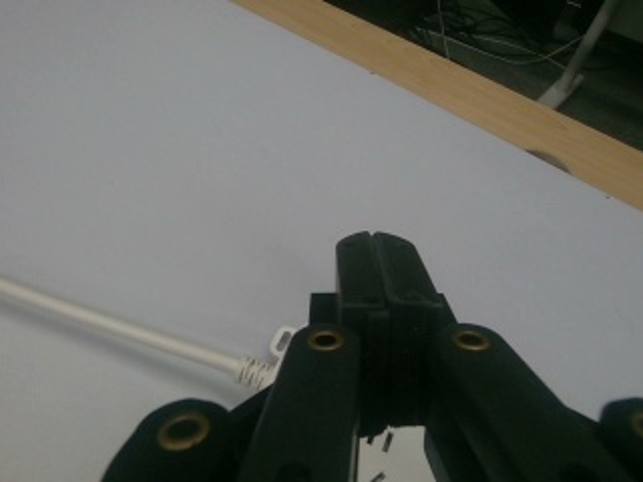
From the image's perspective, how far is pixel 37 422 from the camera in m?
0.188

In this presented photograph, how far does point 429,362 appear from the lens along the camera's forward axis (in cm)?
7.4

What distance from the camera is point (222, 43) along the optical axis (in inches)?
14.70

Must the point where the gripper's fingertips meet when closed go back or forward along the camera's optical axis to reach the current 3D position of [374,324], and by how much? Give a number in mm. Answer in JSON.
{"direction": "back", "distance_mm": 36}

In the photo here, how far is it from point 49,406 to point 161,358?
5.0 centimetres

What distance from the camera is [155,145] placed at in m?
0.294

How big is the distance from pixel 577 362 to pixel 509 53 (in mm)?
1882

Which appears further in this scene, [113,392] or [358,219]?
[358,219]

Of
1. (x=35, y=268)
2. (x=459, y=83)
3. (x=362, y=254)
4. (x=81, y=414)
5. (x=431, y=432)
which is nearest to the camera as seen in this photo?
(x=431, y=432)

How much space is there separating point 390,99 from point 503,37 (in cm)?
183.6

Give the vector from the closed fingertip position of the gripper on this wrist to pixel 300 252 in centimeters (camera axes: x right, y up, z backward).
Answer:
(-2.2, 0.0, -14.1)

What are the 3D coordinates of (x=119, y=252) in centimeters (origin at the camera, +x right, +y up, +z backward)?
(-11.2, -0.6, -24.2)

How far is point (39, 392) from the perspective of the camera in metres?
0.195

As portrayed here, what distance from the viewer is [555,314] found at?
246 millimetres

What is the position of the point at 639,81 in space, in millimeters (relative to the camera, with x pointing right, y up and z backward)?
(1324, 664, -1788)

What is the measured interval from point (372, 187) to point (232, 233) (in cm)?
9.7

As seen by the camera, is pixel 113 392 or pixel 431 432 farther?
pixel 113 392

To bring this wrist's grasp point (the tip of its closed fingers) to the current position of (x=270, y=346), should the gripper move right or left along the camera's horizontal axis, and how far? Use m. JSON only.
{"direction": "left", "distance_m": 0.035}

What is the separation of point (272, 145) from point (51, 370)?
0.612 ft

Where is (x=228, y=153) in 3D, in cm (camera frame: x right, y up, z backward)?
(-6.3, 5.9, -29.5)

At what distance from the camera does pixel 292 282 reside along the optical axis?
241 mm

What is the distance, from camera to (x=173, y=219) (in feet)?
0.849

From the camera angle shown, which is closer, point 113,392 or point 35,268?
point 113,392

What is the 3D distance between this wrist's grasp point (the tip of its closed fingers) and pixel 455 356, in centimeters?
4.8

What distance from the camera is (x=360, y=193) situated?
0.285m

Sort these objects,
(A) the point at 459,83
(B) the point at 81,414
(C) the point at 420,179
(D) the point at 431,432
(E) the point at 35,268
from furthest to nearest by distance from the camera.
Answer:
(A) the point at 459,83 > (C) the point at 420,179 > (E) the point at 35,268 > (B) the point at 81,414 > (D) the point at 431,432

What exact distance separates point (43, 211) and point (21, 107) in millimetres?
103
